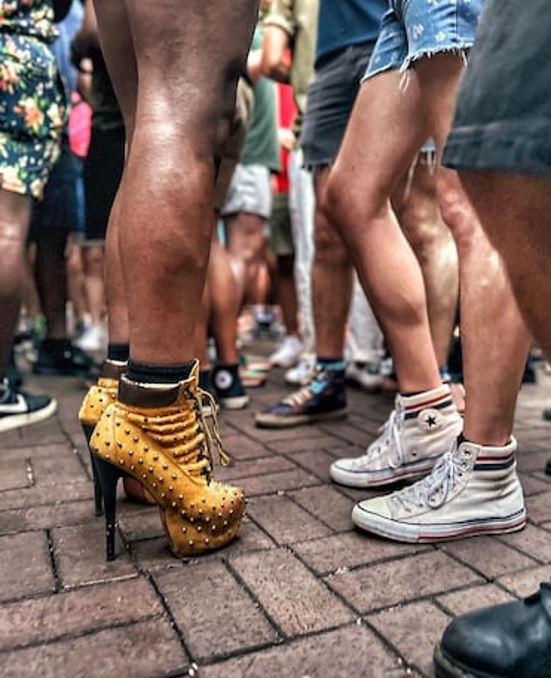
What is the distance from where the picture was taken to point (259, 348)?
14.7ft

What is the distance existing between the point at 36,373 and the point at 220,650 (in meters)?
1.80

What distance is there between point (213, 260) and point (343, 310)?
0.44 m

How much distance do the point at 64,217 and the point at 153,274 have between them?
1.54 feet

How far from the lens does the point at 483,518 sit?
3.33ft

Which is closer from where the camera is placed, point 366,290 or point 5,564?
point 5,564

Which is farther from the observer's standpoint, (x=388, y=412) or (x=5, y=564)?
(x=388, y=412)

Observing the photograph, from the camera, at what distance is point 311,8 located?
2.51m

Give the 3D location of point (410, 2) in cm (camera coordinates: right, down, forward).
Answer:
(23, -58, 111)

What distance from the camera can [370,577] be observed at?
0.87 m

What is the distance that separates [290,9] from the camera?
100 inches

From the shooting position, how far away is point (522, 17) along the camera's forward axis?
0.59 metres

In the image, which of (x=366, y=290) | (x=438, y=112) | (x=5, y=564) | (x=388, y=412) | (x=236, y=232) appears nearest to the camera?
(x=5, y=564)

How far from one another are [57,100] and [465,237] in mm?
843

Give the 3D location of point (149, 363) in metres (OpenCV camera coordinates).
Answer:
(-0.18, 0.03, 0.91)

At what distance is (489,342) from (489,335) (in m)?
0.01

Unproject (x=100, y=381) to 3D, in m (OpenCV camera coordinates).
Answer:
(-0.30, 0.07, 1.11)

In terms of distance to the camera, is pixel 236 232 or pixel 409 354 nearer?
pixel 409 354

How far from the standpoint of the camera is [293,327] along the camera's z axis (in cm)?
388

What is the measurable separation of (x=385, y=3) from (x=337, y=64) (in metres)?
0.20

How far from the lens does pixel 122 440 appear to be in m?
0.89

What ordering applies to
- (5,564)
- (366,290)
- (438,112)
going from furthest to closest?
(366,290)
(438,112)
(5,564)

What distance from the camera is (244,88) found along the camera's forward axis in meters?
1.49
